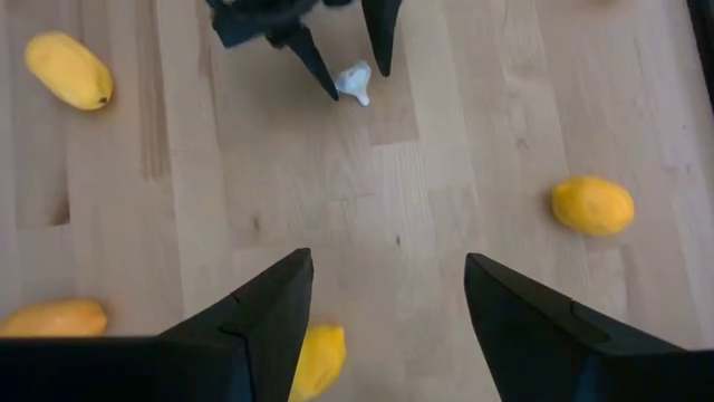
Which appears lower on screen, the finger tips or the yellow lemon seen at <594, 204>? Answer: the finger tips
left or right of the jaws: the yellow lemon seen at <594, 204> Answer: right
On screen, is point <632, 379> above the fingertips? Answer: no
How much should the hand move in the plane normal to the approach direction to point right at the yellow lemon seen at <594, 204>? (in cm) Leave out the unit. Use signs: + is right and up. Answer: [18.5, -5.1]
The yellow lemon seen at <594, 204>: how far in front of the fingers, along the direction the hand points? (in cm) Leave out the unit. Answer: 18.5
